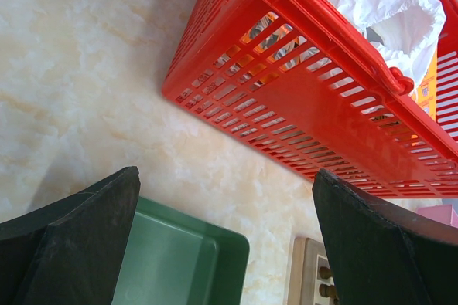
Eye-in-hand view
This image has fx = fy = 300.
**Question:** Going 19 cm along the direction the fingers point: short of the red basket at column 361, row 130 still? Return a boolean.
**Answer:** False

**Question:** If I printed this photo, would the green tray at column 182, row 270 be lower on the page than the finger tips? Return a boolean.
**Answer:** True

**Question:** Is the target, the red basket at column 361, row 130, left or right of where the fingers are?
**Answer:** right

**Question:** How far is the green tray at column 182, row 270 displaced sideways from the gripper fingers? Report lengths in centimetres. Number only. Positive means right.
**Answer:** -4.5

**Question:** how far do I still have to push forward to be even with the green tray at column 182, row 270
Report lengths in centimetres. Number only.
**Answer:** 2.2

